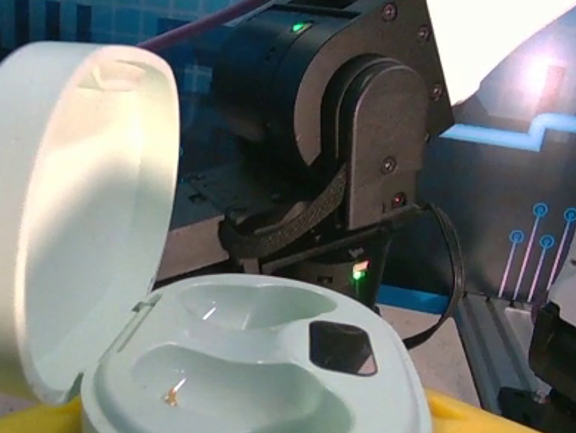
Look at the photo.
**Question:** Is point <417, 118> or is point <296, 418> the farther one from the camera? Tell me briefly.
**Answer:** Point <417, 118> is the more distant one.

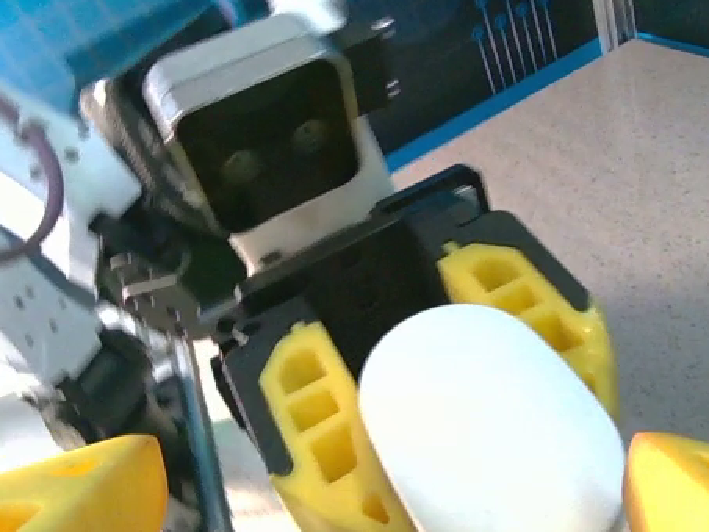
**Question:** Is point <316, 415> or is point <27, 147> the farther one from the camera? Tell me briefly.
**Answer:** Point <27, 147> is the more distant one.

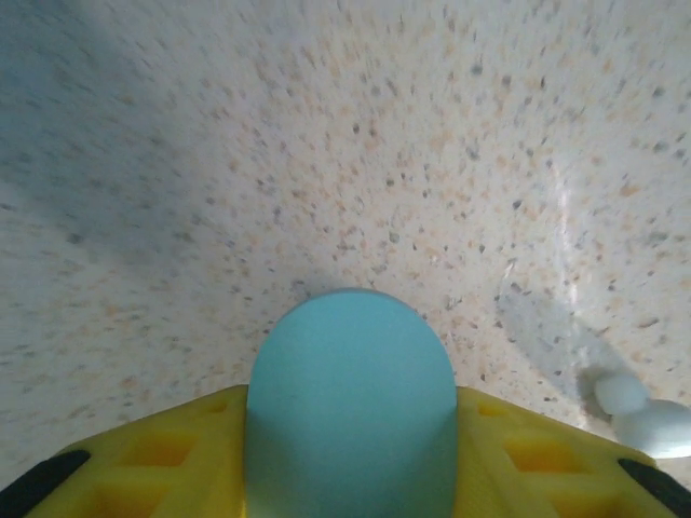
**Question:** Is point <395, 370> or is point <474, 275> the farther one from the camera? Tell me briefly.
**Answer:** Point <474, 275> is the more distant one.

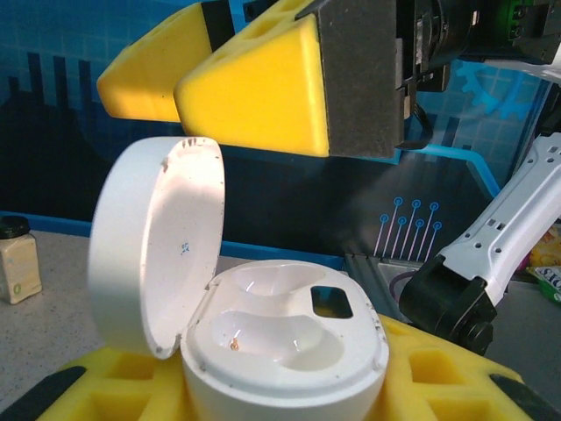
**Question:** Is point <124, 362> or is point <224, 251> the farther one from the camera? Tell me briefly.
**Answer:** Point <224, 251> is the more distant one.

